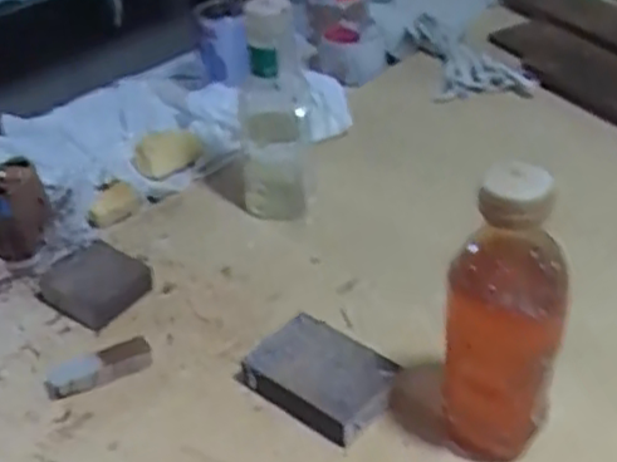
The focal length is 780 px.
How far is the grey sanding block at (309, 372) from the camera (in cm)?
57.3
